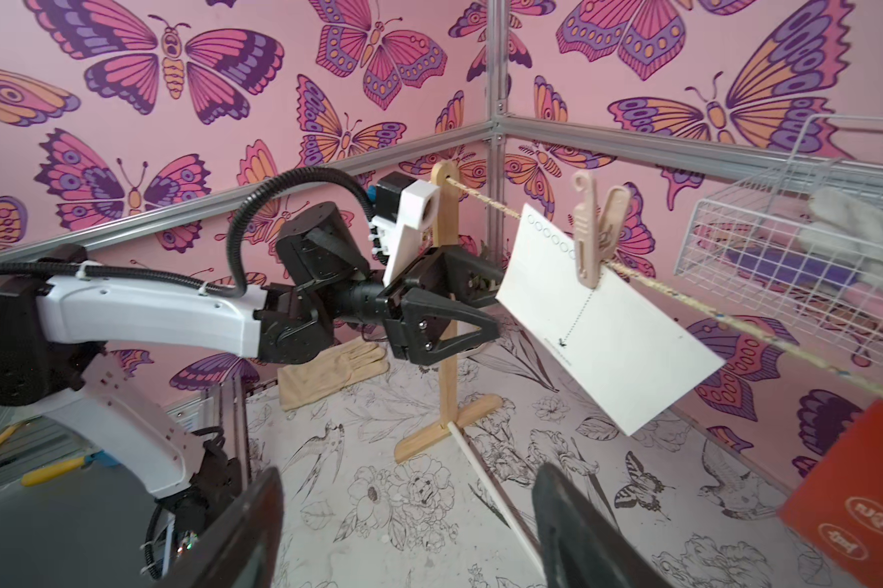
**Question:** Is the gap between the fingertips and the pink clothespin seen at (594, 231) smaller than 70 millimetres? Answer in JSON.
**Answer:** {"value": false}

